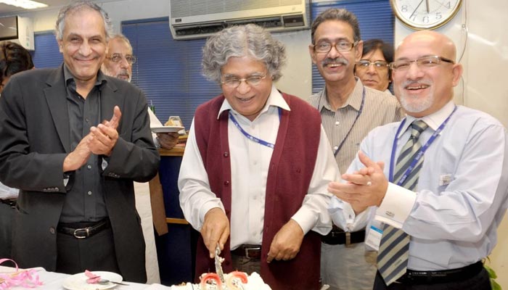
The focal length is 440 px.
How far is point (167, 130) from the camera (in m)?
3.075
